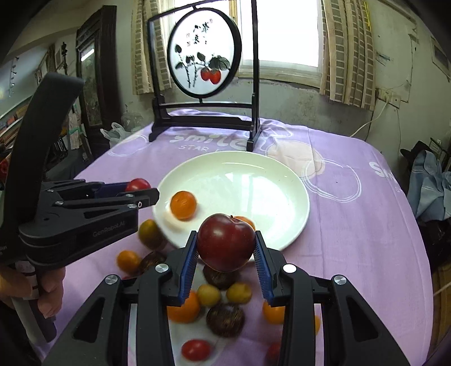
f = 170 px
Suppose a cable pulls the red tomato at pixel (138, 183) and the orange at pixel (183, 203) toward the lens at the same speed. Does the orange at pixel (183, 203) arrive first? No.
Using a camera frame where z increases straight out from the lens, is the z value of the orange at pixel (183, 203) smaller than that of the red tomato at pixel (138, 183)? No.
